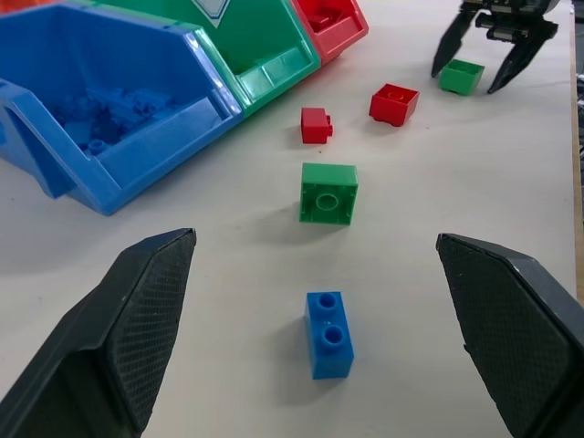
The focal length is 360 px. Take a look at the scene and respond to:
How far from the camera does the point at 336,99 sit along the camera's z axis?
0.34 metres

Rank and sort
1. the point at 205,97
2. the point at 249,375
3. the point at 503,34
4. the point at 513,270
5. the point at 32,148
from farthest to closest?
the point at 503,34
the point at 205,97
the point at 32,148
the point at 249,375
the point at 513,270

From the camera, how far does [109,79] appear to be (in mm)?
307

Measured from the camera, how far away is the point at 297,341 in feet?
0.54

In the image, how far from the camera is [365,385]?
149mm

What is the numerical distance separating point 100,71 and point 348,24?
0.25 meters

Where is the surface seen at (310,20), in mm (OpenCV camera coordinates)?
(21, -214, 380)

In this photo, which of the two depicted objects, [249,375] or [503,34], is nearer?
[249,375]

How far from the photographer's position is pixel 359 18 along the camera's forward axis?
0.40 metres

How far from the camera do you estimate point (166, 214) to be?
0.23 meters

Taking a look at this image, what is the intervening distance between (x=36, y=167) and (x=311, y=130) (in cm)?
18.6

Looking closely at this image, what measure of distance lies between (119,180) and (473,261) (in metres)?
0.18

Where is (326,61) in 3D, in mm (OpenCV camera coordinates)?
(34, -155, 346)

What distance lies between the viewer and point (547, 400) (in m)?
0.06

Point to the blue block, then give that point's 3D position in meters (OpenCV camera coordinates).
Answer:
[328, 336], at (0.016, 0.048, 0.148)

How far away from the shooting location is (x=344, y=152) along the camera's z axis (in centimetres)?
27.8

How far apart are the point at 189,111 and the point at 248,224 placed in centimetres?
8.6
